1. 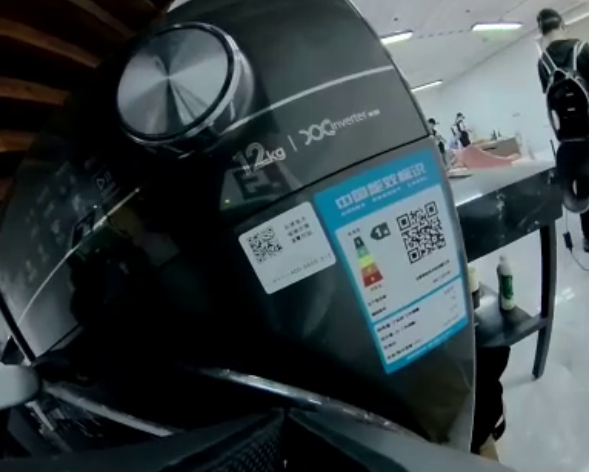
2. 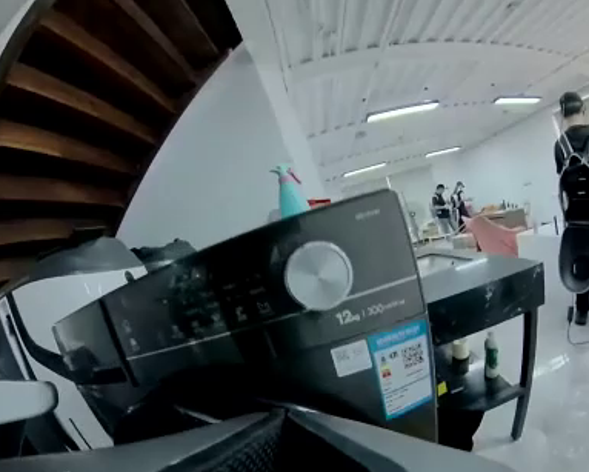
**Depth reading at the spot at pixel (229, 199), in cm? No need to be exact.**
about 173cm

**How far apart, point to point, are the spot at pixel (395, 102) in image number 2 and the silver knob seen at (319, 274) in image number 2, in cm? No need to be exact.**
about 439cm

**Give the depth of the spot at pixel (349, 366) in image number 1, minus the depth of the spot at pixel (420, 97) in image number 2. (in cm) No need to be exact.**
-338cm

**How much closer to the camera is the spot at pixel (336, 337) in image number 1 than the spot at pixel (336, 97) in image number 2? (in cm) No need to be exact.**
307cm

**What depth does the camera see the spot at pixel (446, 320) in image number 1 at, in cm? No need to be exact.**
about 12cm

